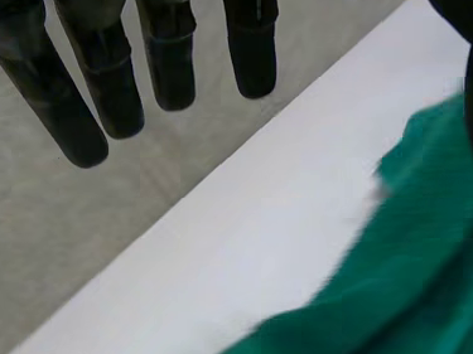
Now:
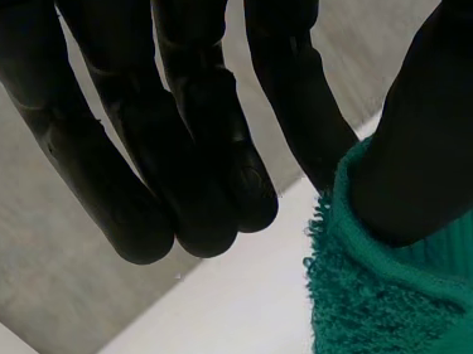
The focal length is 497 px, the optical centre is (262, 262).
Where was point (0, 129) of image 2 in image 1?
out of view
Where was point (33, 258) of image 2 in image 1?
out of view
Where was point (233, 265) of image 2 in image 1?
out of view
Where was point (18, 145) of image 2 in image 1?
out of view
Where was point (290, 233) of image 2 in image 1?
[84, 342]
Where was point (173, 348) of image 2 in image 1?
out of view
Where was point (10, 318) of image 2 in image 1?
out of view
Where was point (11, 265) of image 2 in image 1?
out of view
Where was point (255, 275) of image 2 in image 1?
out of view
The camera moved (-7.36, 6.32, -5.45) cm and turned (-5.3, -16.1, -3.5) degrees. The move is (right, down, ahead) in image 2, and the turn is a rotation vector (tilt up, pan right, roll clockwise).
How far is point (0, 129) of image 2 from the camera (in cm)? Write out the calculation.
Match in image 1: out of view, so can't triangulate
Depth ≈ 59.1 cm
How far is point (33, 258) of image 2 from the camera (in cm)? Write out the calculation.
Match in image 1: out of view, so can't triangulate
Depth ≈ 64.7 cm
